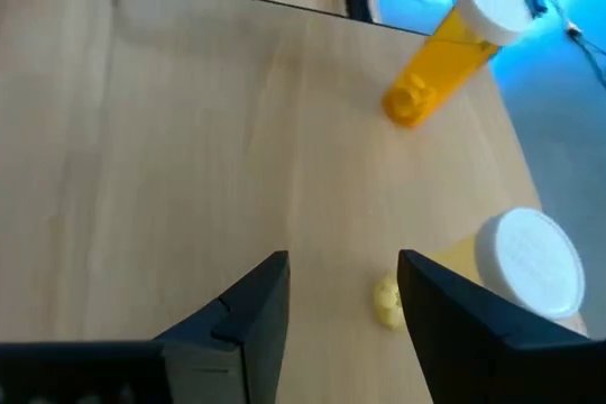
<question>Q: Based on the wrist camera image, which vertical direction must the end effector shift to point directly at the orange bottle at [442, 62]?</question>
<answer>up</answer>
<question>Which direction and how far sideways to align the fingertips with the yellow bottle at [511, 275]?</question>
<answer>3.2cm to the right</answer>
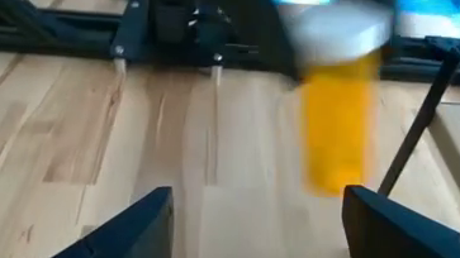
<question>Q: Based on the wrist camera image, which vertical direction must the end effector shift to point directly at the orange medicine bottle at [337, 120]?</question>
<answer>up</answer>
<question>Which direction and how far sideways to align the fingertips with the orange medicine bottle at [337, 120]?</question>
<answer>2.4cm to the right</answer>
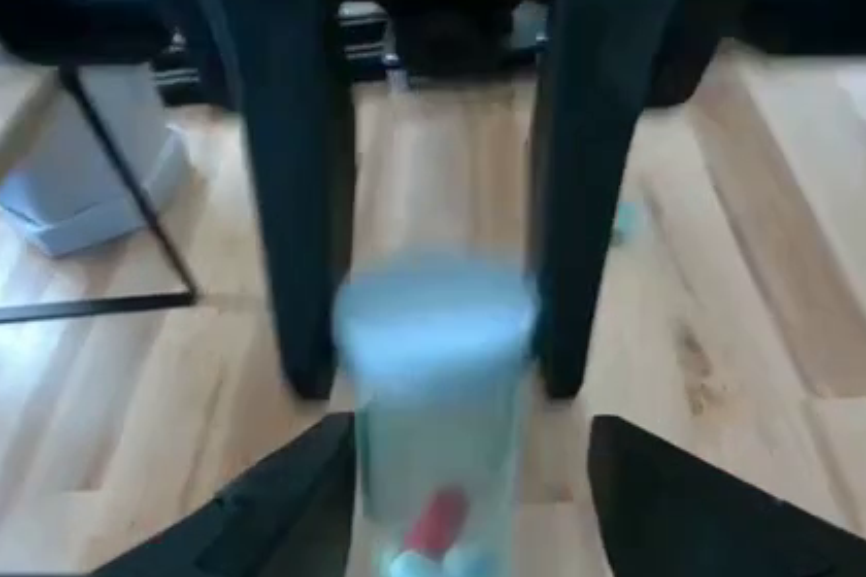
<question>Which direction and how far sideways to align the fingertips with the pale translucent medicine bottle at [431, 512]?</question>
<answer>0.9cm to the left</answer>
